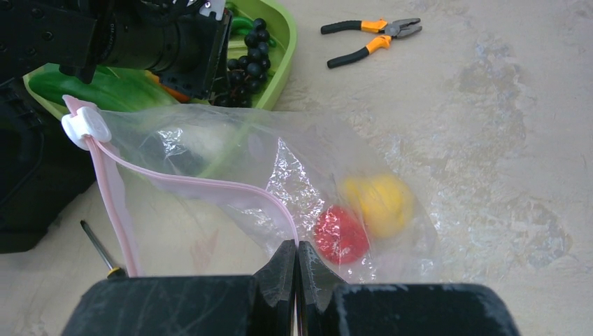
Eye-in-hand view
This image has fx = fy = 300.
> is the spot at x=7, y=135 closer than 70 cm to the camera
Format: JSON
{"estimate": true}
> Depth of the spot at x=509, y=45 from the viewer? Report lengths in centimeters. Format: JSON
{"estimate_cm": 41.2}
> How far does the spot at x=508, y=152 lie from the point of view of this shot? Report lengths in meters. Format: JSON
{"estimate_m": 0.382}
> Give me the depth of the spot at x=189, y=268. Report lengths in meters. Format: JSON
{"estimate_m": 0.413}
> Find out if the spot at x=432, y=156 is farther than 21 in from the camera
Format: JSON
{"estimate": false}
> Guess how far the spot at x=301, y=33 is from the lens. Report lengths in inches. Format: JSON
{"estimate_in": 18.3}
